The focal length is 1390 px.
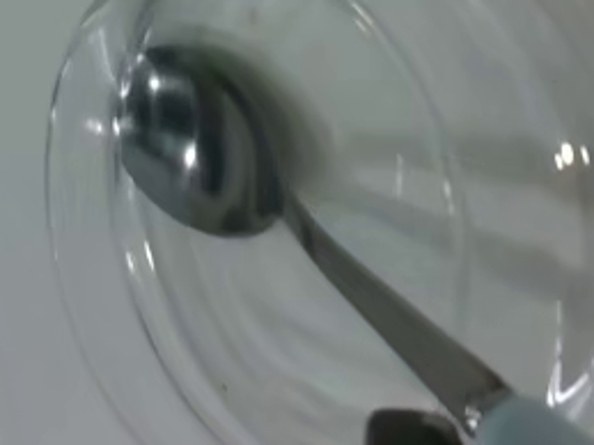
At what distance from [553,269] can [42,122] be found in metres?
0.096

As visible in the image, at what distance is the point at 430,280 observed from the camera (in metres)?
0.176

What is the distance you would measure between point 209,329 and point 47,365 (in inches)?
1.75

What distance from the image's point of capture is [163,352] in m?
0.215

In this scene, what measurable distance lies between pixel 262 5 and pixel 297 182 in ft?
0.079

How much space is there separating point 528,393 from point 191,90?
2.29 inches

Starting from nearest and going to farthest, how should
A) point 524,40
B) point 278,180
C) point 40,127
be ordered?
point 524,40 → point 278,180 → point 40,127

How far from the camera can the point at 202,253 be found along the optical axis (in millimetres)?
203

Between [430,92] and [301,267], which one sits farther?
[301,267]

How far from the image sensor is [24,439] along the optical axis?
0.813 ft

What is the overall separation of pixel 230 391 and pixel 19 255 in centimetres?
5.2

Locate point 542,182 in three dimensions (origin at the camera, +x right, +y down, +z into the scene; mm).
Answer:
(28, -5, 162)

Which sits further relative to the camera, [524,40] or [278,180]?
[278,180]

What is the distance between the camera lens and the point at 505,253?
0.550 feet

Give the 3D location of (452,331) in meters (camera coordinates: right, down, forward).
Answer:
(0.019, 0.013, 0.175)

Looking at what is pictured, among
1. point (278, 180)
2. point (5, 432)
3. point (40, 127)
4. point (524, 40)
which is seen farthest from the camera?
point (5, 432)

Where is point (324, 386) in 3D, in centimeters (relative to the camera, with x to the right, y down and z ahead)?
(0.4, 2.2, 19.2)

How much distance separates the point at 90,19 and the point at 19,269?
0.168 feet

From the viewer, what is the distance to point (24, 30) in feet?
0.729

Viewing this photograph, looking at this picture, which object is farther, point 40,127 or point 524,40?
point 40,127

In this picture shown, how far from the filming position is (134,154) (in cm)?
19.4

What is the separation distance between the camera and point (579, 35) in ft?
0.507

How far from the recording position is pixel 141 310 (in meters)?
0.217
